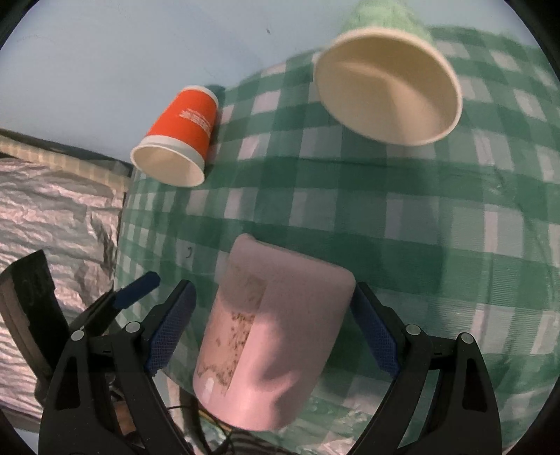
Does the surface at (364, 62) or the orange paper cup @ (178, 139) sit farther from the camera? the orange paper cup @ (178, 139)
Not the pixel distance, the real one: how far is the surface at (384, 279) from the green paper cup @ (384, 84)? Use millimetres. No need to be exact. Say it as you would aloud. one hundred thirty-nine millimetres
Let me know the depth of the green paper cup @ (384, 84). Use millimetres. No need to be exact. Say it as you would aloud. one hundred eighteen millimetres
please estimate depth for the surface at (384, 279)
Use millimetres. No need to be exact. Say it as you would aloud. one hundred fifteen millimetres
